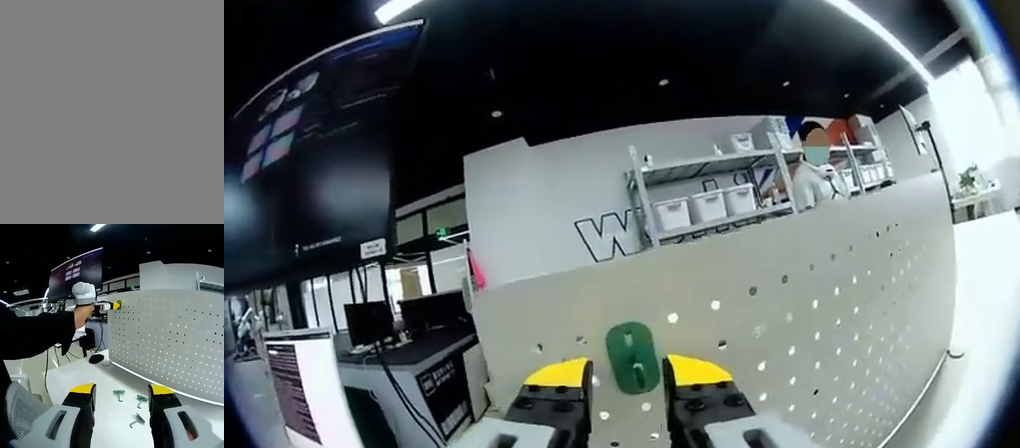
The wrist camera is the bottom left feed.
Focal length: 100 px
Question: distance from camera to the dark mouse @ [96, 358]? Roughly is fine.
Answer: 23 inches

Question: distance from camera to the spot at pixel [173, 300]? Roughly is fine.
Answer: 10 inches

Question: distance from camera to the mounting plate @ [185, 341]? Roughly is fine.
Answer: 10 inches

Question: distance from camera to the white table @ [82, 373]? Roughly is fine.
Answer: 18 inches

